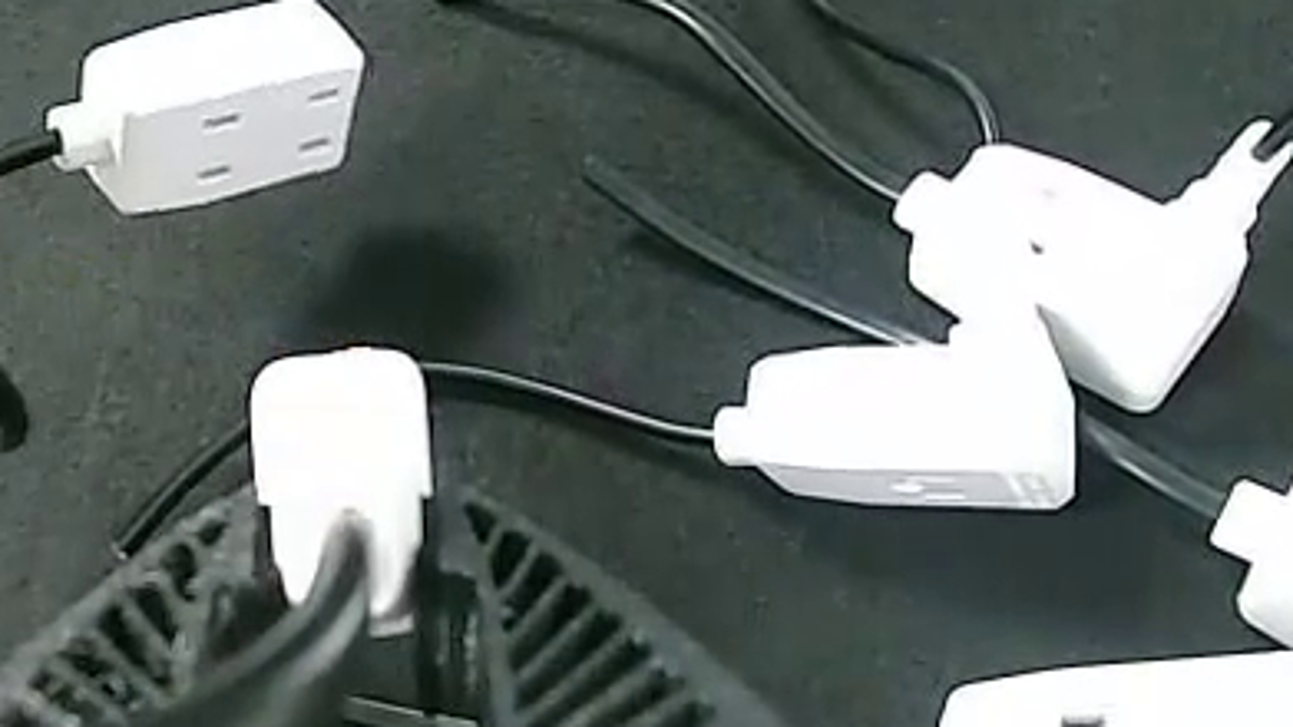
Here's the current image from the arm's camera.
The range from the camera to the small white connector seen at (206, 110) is 27.6 centimetres.
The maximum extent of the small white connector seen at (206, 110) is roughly 5.8 centimetres.
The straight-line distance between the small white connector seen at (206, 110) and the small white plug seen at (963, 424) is 14.4 centimetres.
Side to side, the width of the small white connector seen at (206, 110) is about 3.4 centimetres.
